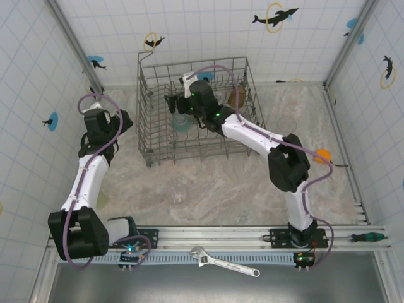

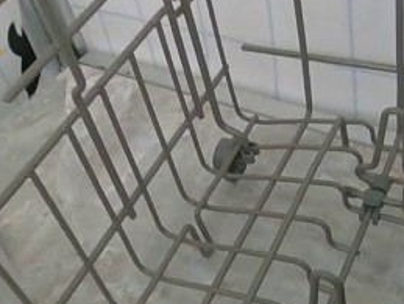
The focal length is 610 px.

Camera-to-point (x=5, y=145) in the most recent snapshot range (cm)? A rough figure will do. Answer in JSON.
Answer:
{"result_cm": 56}
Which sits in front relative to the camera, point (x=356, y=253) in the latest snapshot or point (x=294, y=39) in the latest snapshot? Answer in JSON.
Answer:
{"result": "point (x=356, y=253) in the latest snapshot"}
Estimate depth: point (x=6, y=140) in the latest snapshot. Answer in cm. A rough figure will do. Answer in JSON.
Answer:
{"result_cm": 57}
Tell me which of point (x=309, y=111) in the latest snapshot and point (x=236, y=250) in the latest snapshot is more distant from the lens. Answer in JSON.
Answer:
{"result": "point (x=309, y=111) in the latest snapshot"}
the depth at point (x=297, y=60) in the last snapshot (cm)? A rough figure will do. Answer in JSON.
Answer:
{"result_cm": 51}
